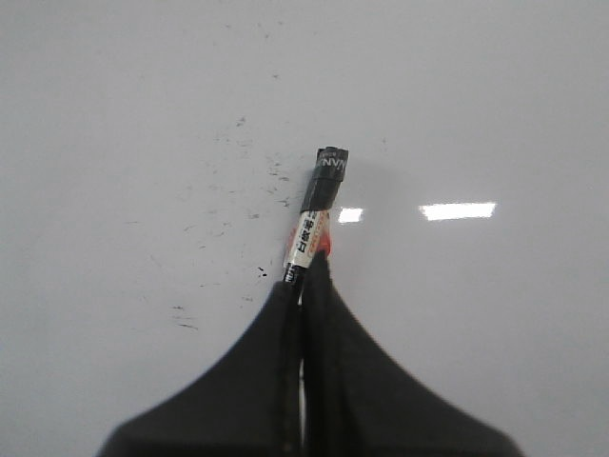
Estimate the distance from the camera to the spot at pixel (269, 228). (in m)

0.33 meters

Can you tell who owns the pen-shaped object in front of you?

No, I can't tell from a photo.

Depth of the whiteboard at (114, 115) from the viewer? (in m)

0.33 meters

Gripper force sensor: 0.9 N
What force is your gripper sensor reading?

It reads 0.9 N.

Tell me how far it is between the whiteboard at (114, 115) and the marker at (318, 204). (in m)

0.16 meters

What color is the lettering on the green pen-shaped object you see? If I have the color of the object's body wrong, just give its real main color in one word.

Black

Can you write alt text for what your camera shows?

A pen-shaped object with printed lettering lies on a smudged, shiny white surface beyond a dark gripper.

